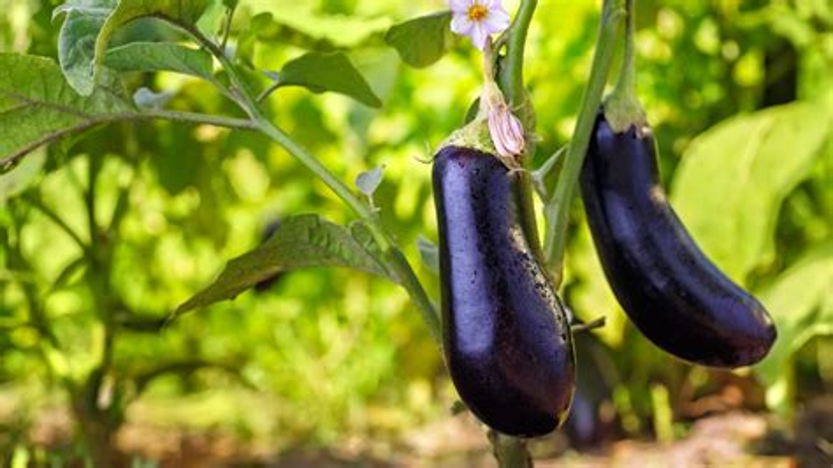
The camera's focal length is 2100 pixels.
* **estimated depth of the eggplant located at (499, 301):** 4 feet
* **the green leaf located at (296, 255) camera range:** 4 feet
